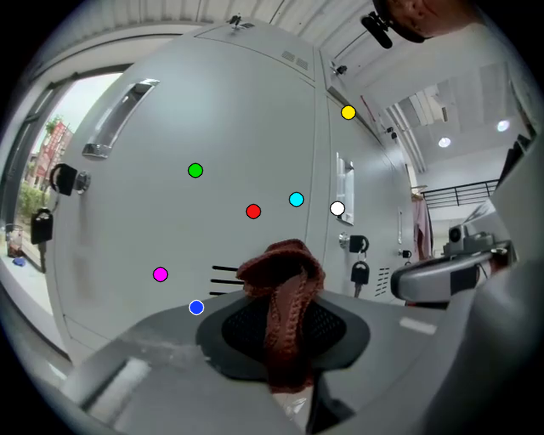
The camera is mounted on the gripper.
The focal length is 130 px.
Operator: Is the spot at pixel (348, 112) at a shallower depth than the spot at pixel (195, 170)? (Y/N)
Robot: N
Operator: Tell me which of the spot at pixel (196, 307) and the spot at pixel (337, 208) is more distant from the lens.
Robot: The spot at pixel (337, 208)
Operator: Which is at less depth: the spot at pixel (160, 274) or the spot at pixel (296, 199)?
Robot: The spot at pixel (160, 274)
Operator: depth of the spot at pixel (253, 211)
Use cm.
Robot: Approx. 11.1 cm
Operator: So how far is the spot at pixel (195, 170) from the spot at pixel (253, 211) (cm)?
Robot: Approx. 6.1 cm
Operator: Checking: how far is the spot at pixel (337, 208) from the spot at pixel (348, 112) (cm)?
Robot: Approx. 25.3 cm
